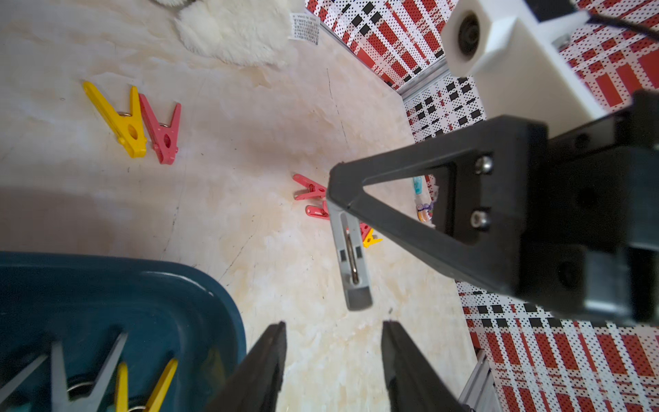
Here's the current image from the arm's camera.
the grey clothespin at [351, 256] vertical offset from gripper line, tool frame: 23 mm up
the storage box at [142, 303] L/R of the jaws: Left
the storage box at [142, 303] depth along approach from the jaw tips: 45 mm
the grey clothespin at [351, 256] forward offset from the fingertips along the approach axis: 18 mm
